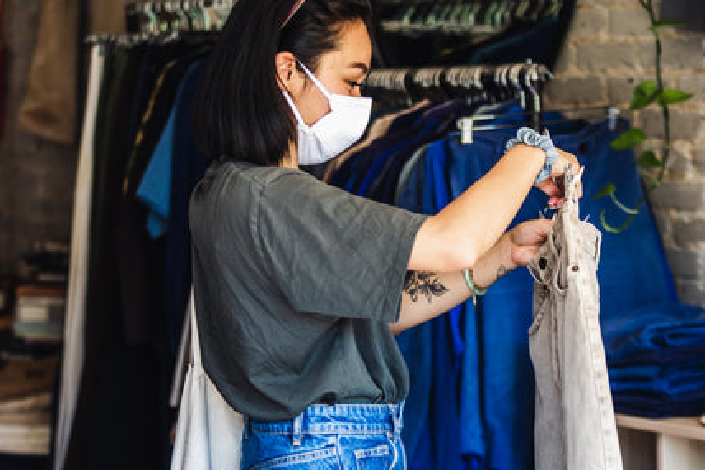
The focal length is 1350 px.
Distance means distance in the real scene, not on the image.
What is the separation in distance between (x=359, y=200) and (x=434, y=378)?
946 mm

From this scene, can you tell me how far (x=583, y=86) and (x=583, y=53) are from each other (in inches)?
3.3

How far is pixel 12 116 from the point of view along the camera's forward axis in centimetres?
525

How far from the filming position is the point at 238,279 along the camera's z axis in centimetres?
203

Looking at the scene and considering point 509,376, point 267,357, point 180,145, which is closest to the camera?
point 267,357

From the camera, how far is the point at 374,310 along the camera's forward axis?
1.93 meters

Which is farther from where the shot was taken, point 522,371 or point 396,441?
point 522,371

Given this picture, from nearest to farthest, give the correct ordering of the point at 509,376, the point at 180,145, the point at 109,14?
the point at 509,376, the point at 180,145, the point at 109,14

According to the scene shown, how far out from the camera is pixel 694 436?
2.59 meters

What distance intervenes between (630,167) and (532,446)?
0.72 meters

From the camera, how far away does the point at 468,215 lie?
1.92m

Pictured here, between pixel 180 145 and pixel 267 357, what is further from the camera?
pixel 180 145

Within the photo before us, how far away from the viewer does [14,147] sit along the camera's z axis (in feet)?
17.2

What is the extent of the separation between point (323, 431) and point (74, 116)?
2.89 m

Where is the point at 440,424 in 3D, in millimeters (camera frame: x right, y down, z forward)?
(182, 392, 2786)

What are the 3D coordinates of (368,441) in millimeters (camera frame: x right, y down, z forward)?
(25, 322, 2107)

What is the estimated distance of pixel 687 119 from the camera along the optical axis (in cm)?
318

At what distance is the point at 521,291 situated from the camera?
9.13 ft

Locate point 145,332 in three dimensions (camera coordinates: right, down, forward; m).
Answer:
(-0.53, 0.25, 3.48)

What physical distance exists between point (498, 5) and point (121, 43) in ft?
3.46

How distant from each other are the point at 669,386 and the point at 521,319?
0.33 meters

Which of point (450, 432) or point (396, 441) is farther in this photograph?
point (450, 432)

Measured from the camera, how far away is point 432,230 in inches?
75.1
